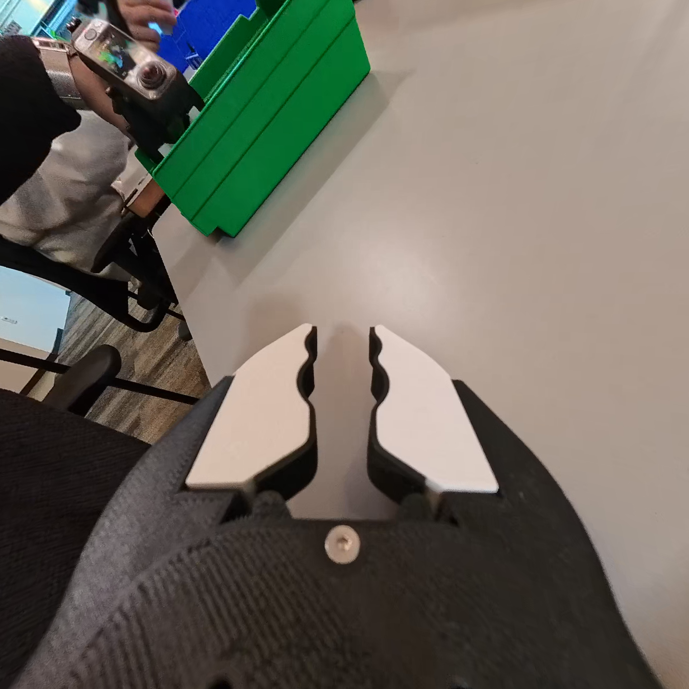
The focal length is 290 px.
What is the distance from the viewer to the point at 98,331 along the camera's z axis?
282.9 cm

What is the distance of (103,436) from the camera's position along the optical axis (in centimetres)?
28.6

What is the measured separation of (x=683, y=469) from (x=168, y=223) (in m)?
0.691

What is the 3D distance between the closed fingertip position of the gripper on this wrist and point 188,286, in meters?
0.322

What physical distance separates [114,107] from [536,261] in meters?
0.434

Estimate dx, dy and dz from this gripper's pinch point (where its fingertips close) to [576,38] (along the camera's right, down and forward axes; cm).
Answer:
(16.3, -20.8, 5.7)

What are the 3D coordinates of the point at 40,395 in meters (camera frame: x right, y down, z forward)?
(-3.103, 0.518, 2.946)

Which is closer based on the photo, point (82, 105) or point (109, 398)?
point (82, 105)

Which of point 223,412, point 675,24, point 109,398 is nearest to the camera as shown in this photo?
point 223,412

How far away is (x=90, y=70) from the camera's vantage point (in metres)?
0.312

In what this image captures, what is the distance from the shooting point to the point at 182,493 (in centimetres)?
6.2

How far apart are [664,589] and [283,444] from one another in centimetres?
13.1

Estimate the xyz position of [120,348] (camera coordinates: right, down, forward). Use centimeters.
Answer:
(-181.4, 3.6, 234.4)

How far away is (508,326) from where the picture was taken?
15.1cm

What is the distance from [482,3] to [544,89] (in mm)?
180

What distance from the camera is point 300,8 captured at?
0.277 metres

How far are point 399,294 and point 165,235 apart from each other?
0.517m

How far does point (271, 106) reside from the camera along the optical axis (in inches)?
12.11

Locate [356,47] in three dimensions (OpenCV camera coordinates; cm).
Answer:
(1.3, -33.4, 32.6)

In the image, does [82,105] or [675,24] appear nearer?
[675,24]

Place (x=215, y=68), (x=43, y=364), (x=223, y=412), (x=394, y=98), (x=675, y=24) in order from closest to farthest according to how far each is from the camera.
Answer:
(x=223, y=412), (x=675, y=24), (x=394, y=98), (x=215, y=68), (x=43, y=364)

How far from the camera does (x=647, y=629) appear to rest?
0.091m

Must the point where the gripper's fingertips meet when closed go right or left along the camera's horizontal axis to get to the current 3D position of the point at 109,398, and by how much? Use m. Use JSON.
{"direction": "left", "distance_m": 1.686}

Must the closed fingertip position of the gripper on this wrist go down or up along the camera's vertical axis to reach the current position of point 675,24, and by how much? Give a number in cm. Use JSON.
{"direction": "up", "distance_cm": 17.9}

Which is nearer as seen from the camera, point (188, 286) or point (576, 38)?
point (576, 38)

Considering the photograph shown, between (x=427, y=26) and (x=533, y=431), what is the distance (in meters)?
0.439

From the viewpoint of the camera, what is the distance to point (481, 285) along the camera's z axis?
0.550ft
